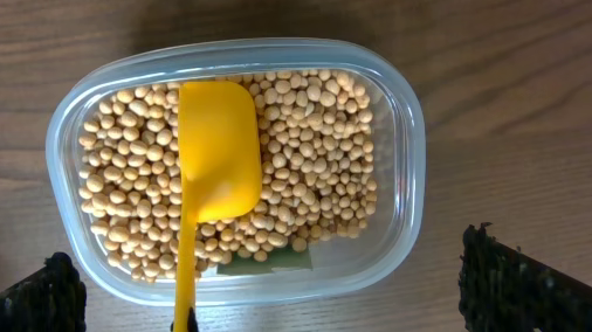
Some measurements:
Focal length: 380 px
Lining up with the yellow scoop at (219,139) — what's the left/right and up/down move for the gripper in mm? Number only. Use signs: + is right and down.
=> [-16, -8]
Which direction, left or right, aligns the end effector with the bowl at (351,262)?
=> right
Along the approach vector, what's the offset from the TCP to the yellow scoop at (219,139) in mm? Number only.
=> 70
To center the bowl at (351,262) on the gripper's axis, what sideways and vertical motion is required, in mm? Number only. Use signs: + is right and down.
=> [45, 58]
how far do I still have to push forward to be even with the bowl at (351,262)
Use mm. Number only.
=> 72
